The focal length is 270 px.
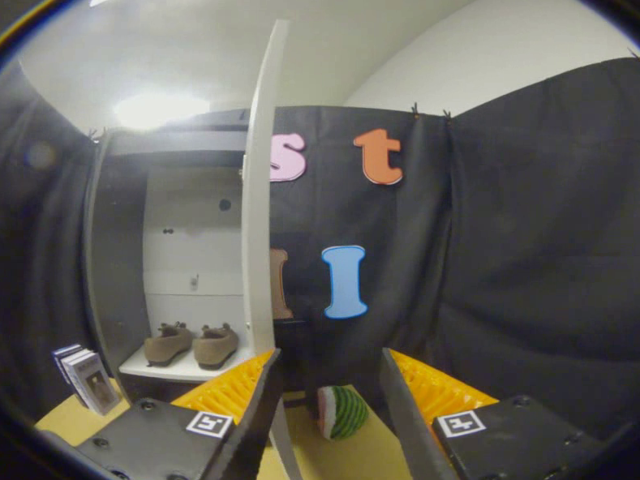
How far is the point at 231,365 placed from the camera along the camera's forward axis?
52.9 cm

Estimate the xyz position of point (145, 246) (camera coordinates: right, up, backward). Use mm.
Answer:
(-542, -20, -698)

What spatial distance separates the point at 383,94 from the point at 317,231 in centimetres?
159.0

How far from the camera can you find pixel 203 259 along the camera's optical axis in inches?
29.49

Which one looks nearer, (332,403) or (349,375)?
(332,403)

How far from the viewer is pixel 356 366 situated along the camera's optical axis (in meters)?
1.001

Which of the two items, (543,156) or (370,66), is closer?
(543,156)

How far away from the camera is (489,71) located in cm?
77.7

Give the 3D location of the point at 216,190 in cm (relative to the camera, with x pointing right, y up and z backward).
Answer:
(-32.7, 17.7, -78.0)

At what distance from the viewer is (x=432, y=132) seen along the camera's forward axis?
100.2cm

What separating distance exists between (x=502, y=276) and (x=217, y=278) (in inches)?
35.68

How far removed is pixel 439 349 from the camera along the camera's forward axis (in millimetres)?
958

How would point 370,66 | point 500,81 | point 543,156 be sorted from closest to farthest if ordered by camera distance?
point 543,156
point 500,81
point 370,66

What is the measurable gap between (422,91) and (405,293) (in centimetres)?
135.4

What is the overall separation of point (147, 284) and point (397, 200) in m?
0.953

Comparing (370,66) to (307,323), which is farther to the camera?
(370,66)

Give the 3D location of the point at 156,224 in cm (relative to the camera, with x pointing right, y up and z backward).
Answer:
(-51.1, 5.9, -71.5)

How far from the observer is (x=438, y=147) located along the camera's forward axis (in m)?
0.995

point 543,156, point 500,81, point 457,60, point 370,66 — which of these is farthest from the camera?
point 370,66

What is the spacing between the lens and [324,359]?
3.295ft

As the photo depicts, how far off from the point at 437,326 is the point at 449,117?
1090mm

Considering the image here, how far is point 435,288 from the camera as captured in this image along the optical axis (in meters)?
0.991

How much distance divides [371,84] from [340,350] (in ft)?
7.803
